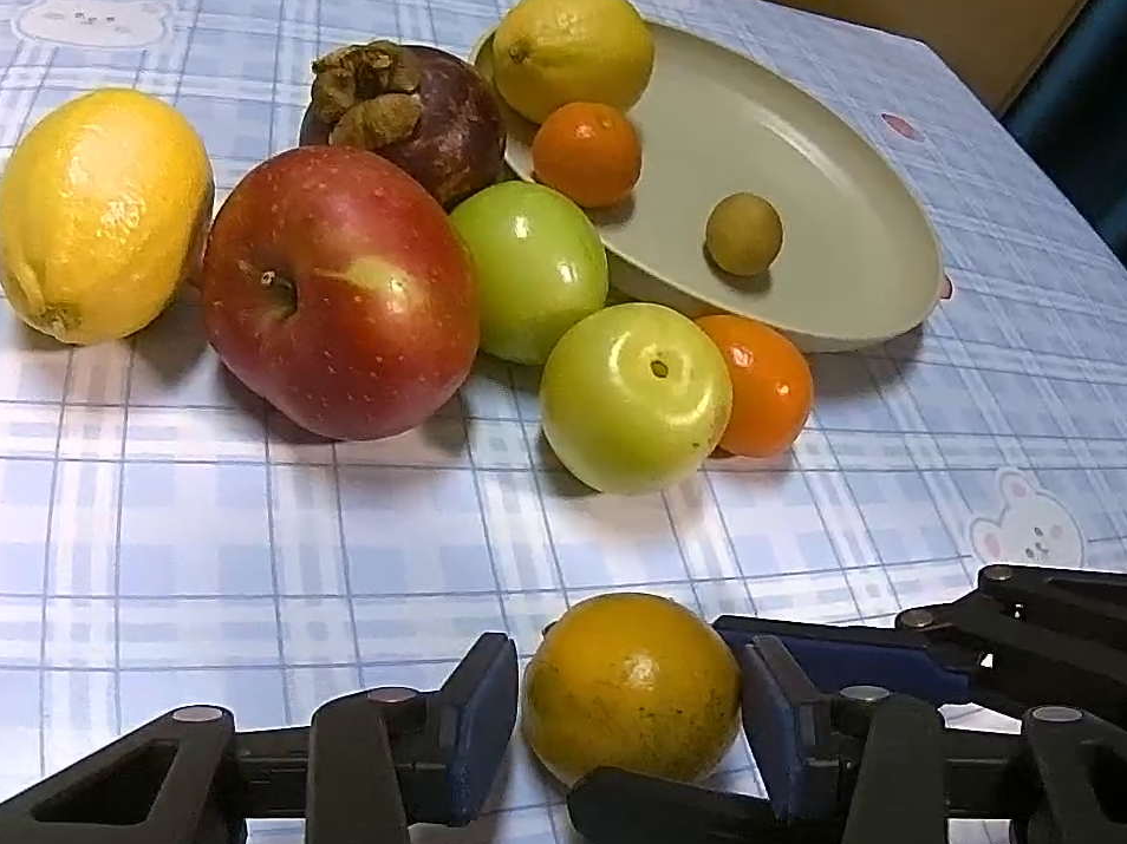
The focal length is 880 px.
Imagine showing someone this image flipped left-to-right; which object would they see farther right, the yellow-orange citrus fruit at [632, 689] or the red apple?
The red apple.
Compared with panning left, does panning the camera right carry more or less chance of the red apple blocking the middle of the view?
Less.
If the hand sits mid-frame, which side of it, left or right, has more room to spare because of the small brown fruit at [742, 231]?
Left.
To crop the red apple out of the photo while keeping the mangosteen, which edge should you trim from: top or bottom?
Bottom.
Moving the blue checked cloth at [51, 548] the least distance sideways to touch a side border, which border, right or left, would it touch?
Left.
